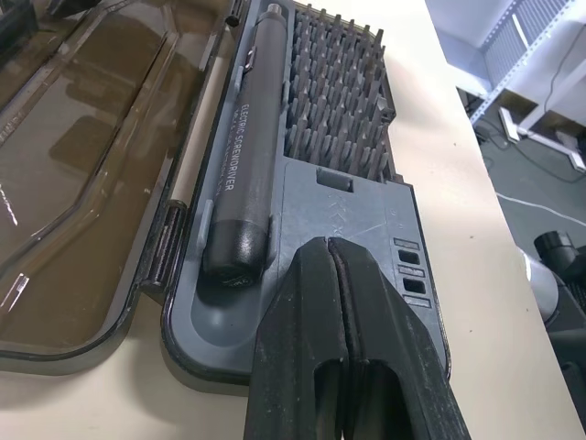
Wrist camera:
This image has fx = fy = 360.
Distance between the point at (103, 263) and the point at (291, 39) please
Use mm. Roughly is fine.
141 mm.
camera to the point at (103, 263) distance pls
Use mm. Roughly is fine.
103 mm.
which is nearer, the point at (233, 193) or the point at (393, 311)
The point at (393, 311).
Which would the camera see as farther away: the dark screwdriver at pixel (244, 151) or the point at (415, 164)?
The point at (415, 164).
